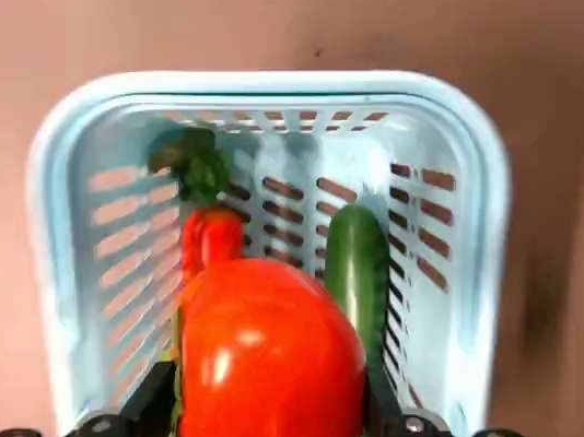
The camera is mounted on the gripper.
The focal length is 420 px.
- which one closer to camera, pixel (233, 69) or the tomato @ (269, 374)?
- The tomato @ (269, 374)
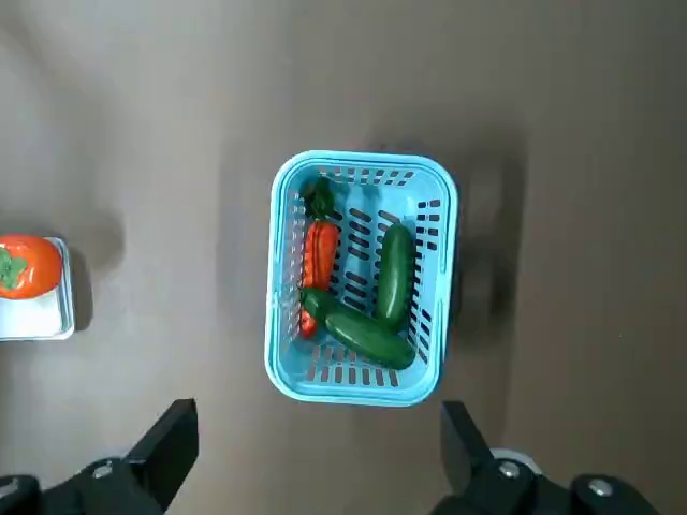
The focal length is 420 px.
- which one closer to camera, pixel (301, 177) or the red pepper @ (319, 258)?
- Pixel (301, 177)
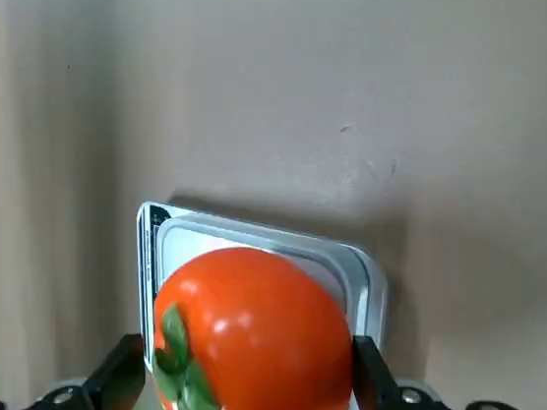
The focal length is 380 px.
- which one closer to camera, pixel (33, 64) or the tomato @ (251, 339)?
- The tomato @ (251, 339)
